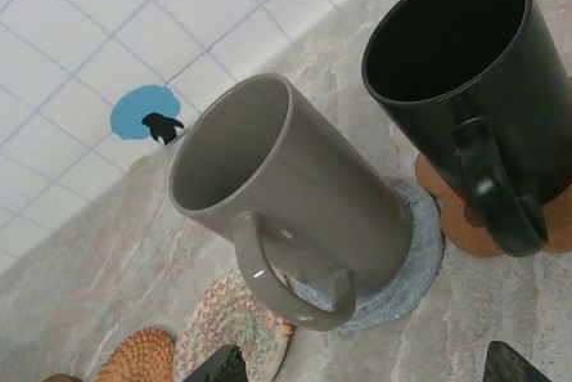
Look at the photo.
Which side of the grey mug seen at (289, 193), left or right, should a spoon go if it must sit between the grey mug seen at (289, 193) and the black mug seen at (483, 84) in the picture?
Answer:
Right.
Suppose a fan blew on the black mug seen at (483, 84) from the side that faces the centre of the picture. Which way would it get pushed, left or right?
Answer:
Right.
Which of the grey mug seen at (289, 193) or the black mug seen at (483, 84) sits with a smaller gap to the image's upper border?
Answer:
The black mug.
